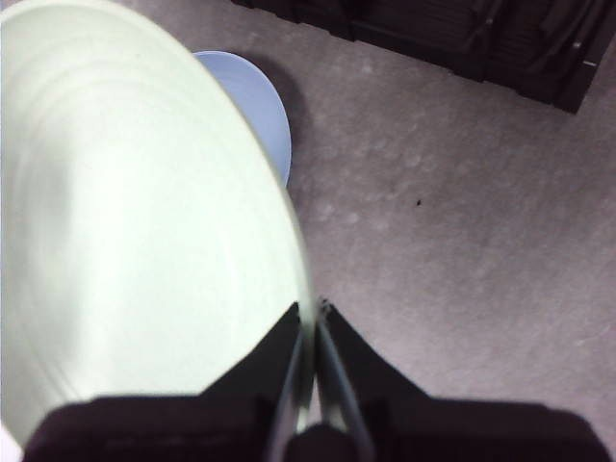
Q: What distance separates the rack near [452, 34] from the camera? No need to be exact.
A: approximately 34 centimetres
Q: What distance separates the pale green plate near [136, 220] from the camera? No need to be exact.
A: approximately 18 centimetres
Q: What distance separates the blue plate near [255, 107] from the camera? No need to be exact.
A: approximately 40 centimetres
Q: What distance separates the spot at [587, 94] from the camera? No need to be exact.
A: approximately 30 centimetres
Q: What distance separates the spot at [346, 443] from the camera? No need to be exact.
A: approximately 7 centimetres
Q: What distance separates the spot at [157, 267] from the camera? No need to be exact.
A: approximately 18 centimetres
